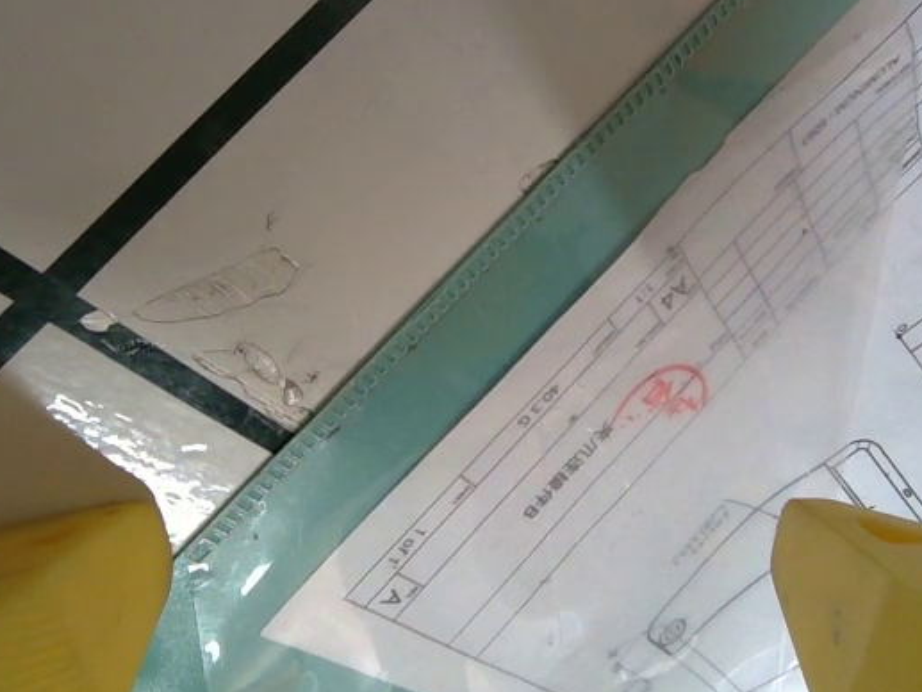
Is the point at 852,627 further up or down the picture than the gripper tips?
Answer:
down
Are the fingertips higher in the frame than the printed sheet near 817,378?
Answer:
no
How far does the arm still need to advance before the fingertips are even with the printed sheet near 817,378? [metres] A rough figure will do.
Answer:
0.06
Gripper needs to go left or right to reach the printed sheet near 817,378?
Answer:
right
